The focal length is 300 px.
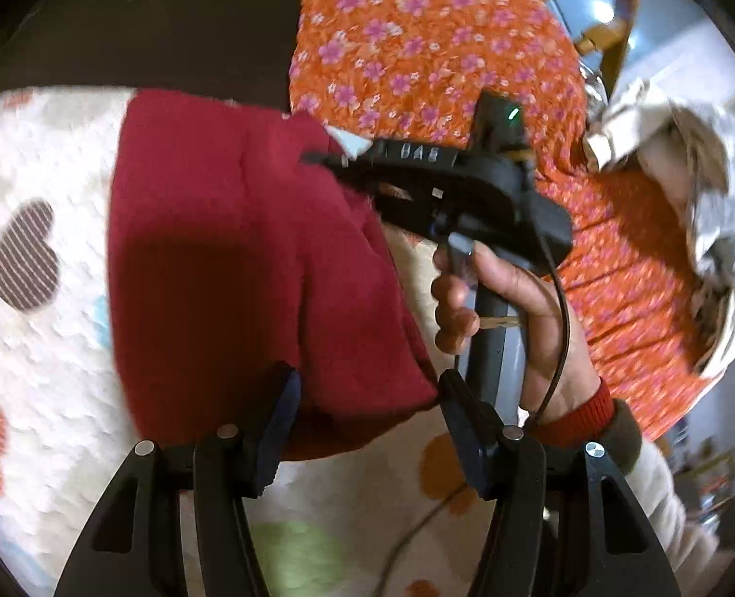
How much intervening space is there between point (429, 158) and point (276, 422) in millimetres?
120

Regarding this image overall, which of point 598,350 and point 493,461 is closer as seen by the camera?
point 493,461

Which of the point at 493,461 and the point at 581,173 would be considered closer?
the point at 493,461

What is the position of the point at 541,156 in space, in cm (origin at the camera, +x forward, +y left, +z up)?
(58.1, -42.2, 35.1)

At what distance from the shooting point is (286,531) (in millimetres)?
137

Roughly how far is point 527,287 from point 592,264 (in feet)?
2.181

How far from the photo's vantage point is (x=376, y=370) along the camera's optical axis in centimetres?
12.2

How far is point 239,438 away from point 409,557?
21.2 cm

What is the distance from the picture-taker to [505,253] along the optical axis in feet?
0.469

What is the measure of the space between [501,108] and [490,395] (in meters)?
0.181

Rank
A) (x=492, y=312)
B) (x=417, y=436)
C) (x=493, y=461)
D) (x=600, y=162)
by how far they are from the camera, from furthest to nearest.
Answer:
(x=600, y=162), (x=417, y=436), (x=492, y=312), (x=493, y=461)

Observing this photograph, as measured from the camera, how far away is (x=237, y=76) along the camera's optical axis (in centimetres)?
25.7

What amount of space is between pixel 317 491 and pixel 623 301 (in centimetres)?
79.5

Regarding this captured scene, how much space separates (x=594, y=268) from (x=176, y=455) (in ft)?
2.697

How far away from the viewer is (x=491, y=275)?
5.47 inches

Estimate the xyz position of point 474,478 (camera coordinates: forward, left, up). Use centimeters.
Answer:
(6.9, -3.0, -5.0)

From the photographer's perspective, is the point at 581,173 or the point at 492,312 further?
the point at 581,173

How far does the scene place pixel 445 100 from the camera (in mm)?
397

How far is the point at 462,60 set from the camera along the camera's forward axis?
1.038 feet

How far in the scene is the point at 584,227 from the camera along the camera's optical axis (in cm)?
59.7

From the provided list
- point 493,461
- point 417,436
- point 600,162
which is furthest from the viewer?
point 600,162

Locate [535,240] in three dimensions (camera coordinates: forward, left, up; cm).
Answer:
(13.1, -8.4, 2.9)

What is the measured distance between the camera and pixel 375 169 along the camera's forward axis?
13.3 centimetres
